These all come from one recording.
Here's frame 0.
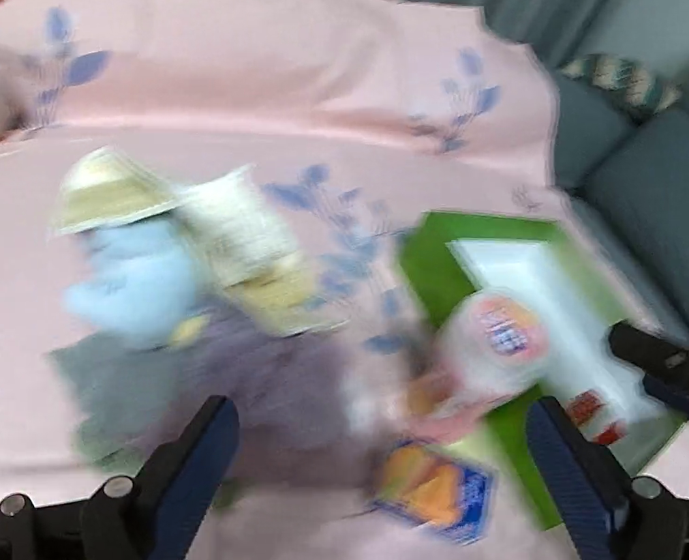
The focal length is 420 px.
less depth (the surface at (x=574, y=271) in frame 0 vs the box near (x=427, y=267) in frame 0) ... the box near (x=427, y=267) in frame 0
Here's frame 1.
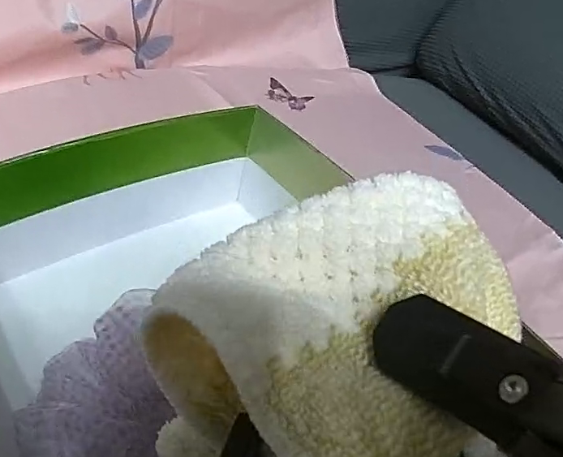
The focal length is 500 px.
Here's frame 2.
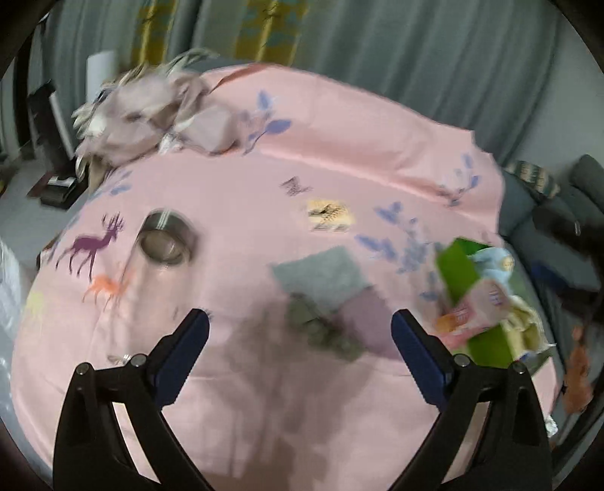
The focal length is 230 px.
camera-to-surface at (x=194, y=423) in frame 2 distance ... 0.14 meters
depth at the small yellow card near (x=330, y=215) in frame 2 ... 0.39 meters
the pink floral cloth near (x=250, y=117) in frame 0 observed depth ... 0.52 meters
